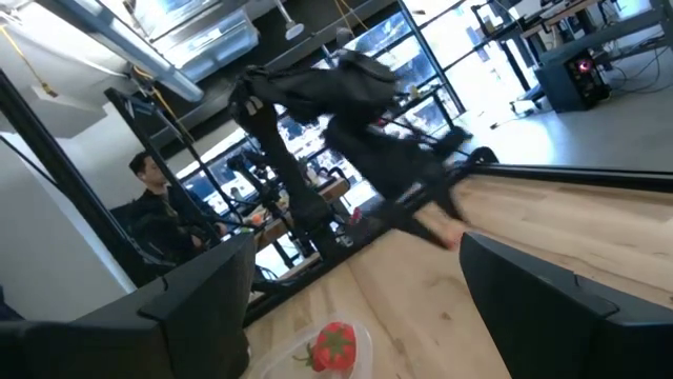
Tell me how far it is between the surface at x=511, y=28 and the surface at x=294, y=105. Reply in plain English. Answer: From the surface at x=511, y=28 to the surface at x=294, y=105 it is 3.94 metres.
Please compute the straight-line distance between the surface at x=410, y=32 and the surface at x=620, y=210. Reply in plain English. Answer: The segment joining the surface at x=410, y=32 and the surface at x=620, y=210 has a length of 4.20 metres.
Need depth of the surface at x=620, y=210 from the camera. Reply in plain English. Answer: The surface at x=620, y=210 appears at a camera distance of 0.39 metres.
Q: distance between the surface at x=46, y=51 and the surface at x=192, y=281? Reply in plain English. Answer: A string stretched from the surface at x=46, y=51 to the surface at x=192, y=281 would measure 3.55 metres.
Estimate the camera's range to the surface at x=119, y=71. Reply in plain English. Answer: The scene depth at the surface at x=119, y=71 is 3.42 metres.
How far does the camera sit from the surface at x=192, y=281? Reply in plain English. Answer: From where the picture was taken, the surface at x=192, y=281 is about 0.07 metres away.
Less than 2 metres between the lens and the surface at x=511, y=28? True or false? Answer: False.
